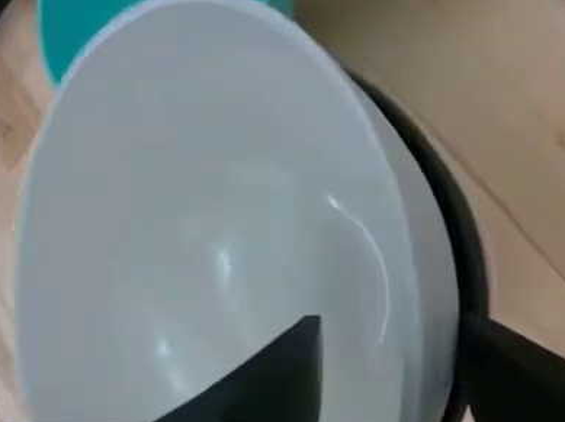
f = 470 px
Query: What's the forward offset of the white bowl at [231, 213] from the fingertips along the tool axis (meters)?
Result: 0.063 metres
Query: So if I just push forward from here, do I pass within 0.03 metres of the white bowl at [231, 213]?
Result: No
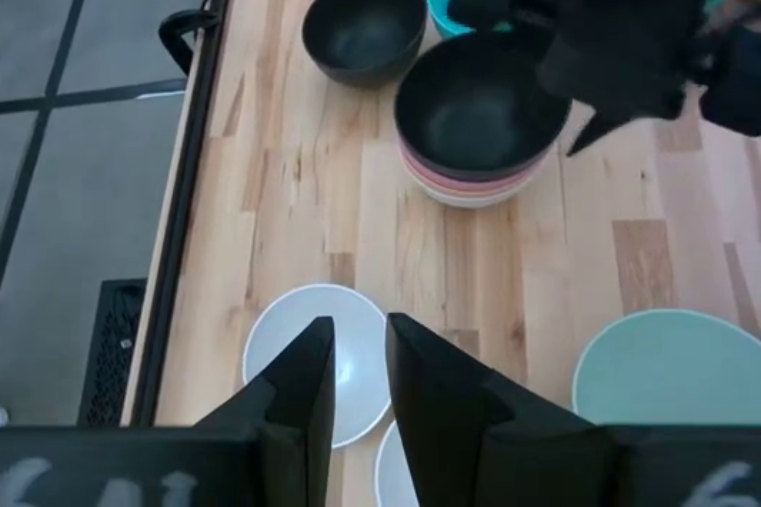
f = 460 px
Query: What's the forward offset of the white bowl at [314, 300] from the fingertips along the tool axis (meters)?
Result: 0.324 metres
